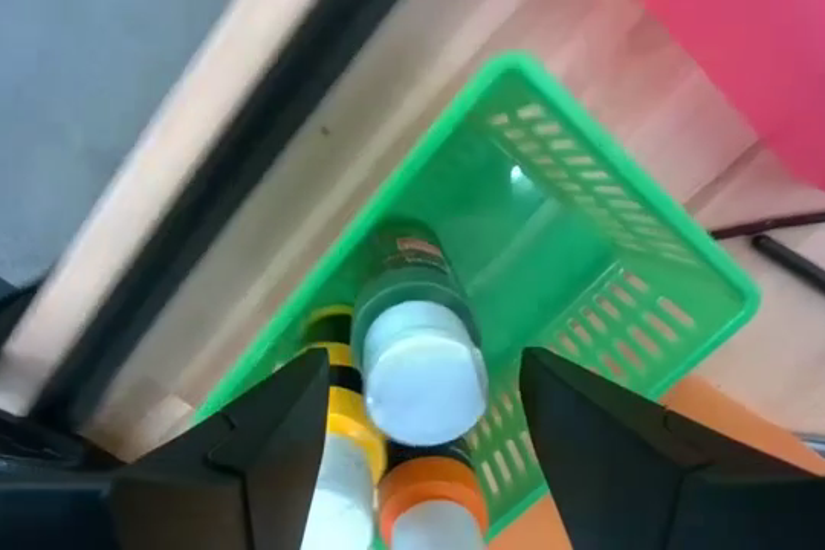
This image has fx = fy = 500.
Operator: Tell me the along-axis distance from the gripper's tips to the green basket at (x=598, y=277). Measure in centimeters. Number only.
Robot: 9.4
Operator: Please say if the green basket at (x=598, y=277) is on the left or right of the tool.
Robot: right
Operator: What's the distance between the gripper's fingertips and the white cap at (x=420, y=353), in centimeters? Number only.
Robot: 0.7
